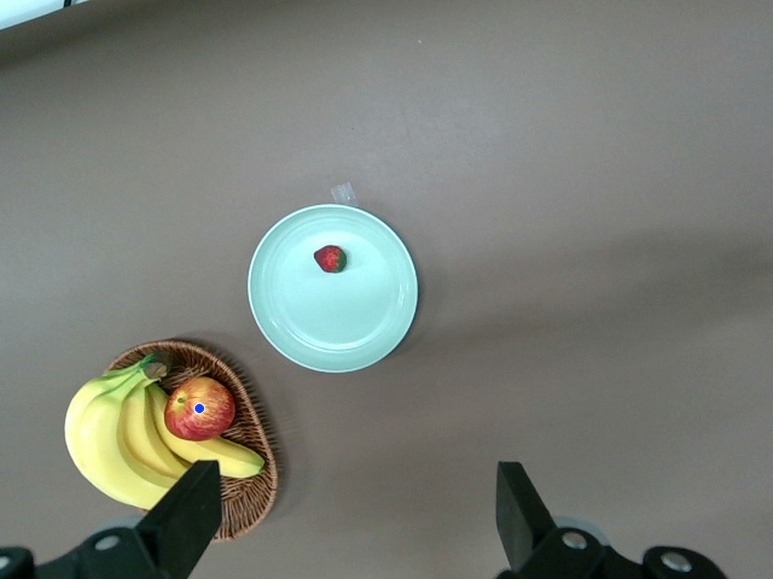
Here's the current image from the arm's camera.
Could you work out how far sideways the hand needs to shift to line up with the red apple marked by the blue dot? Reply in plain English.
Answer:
The left/right gap between the gripper fingers and the red apple marked by the blue dot measures 20.7 cm to the left.
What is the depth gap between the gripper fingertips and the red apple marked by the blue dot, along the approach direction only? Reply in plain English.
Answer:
Along where the gripper points, the separation between its tips and the red apple marked by the blue dot is 35.9 cm.
